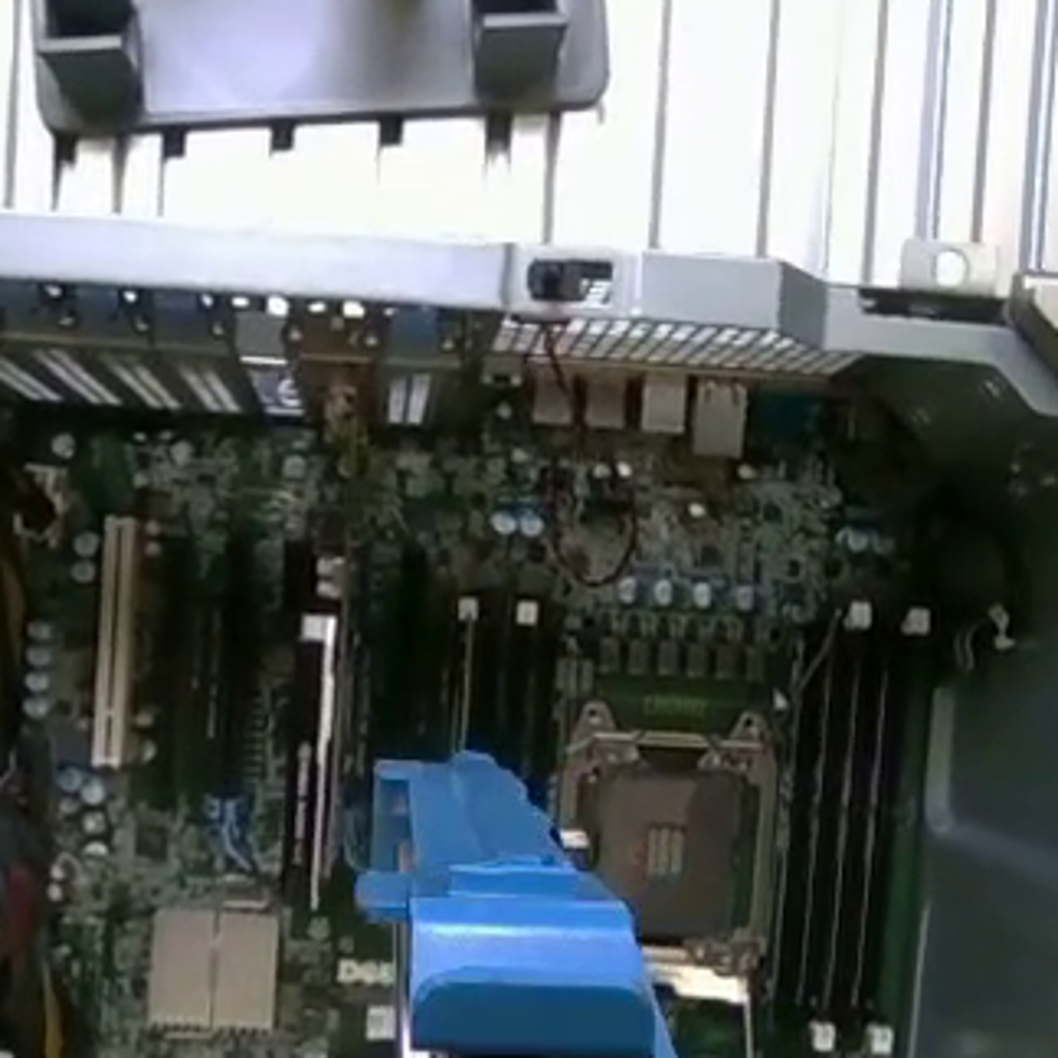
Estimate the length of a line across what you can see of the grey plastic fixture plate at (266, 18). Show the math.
Actual size ≈ 20.2 cm
Edge pixels: (34, 18), (604, 18)
Size in pixels = 604 − 34 = 570 px
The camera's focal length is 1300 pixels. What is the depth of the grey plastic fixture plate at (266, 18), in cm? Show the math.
Depth = focal length × actual size ÷ size in pixels = 1300 × 20.2 ÷ 570 = 46.1 cm
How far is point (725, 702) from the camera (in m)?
0.467
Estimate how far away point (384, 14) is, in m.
0.469
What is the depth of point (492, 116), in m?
0.475
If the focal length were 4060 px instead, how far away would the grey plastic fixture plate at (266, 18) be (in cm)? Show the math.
Depth = focal length × actual size ÷ size in pixels = 4060 × 20.2 ÷ 570 = 143.9 cm
